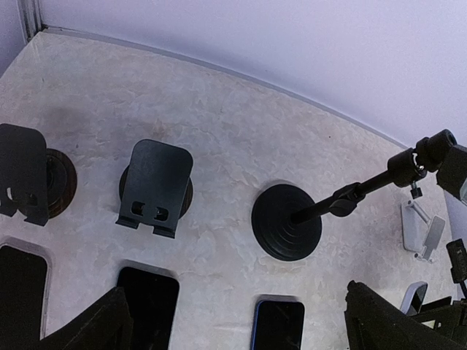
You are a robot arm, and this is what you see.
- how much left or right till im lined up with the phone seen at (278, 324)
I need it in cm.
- 5.6 centimetres to the right.
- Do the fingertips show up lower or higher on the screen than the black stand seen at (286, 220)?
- Lower.
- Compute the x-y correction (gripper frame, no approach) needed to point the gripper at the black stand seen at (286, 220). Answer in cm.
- 7.1 centimetres to the right / 11.8 centimetres down.
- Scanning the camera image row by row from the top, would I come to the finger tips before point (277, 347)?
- Yes.
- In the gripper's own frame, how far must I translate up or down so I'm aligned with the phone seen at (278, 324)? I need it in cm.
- 21.2 centimetres down.
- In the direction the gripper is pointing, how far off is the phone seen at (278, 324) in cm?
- 11.3 centimetres.
